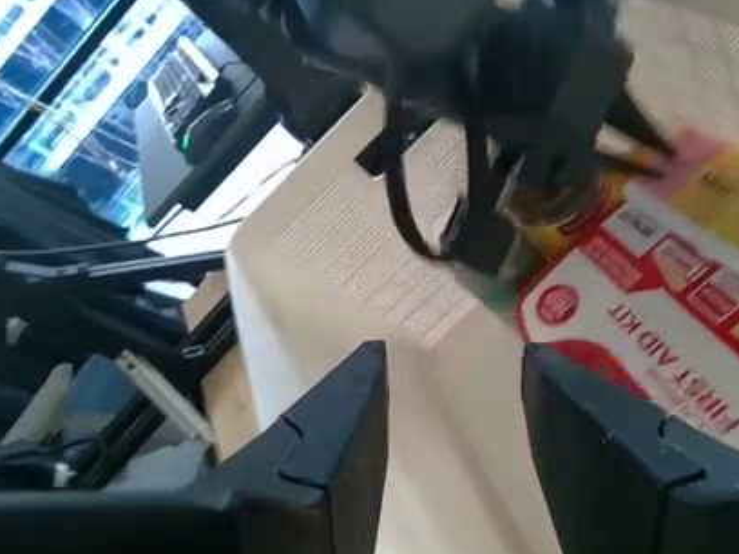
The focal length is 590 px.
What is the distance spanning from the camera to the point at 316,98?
0.635 m

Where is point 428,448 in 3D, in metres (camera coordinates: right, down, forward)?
(0.041, 0.116, 0.402)

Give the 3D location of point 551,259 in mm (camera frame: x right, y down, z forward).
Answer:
(131, -12, 413)

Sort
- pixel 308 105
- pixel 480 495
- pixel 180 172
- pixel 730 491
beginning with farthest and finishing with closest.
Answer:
1. pixel 180 172
2. pixel 308 105
3. pixel 480 495
4. pixel 730 491

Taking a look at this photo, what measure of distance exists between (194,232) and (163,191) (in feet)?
0.527

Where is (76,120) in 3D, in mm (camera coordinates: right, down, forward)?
(-1699, -916, 3506)

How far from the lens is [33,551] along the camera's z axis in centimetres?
3.8

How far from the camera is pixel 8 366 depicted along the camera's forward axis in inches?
88.40

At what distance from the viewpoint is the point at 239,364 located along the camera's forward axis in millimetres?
751

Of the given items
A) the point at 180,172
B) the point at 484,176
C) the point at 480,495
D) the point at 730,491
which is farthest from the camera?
the point at 180,172

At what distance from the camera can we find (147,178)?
1151mm

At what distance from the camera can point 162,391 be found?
2.366ft

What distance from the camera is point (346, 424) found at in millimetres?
73

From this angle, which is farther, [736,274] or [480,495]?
[480,495]

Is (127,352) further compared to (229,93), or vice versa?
(229,93)

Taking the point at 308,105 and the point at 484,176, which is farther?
the point at 308,105

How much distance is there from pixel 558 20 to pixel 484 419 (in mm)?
309

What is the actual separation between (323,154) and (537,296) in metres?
0.174

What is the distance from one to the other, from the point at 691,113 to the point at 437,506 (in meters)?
0.282

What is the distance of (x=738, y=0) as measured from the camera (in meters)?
0.249

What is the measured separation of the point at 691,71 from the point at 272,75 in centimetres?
41.9

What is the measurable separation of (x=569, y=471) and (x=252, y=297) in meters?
0.331

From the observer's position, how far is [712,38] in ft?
0.927
